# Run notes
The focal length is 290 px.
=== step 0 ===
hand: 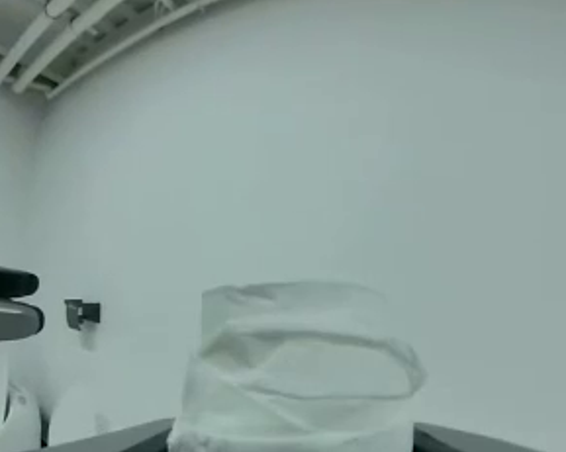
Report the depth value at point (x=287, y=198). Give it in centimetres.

96.6 cm.

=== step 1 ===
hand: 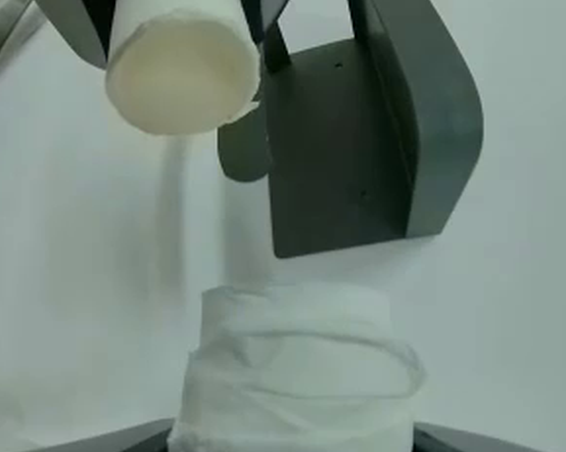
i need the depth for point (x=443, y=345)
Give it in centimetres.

12.8 cm.

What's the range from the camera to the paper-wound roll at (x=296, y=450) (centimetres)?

5.6 cm.

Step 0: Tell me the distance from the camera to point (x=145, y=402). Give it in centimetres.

106.3 cm.

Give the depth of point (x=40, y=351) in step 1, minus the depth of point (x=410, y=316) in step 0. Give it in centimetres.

-51.0 cm.

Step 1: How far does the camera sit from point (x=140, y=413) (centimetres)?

17.3 cm.

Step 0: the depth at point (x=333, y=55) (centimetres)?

102.5 cm.

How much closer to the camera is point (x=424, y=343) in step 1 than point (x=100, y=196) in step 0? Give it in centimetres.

131.3 cm.

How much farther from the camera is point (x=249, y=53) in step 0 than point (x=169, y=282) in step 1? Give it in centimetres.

100.8 cm.

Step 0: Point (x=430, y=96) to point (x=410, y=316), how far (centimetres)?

66.9 cm.

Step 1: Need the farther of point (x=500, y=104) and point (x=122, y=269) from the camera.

Point (x=122, y=269).

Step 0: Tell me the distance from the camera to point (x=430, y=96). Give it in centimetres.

84.5 cm.

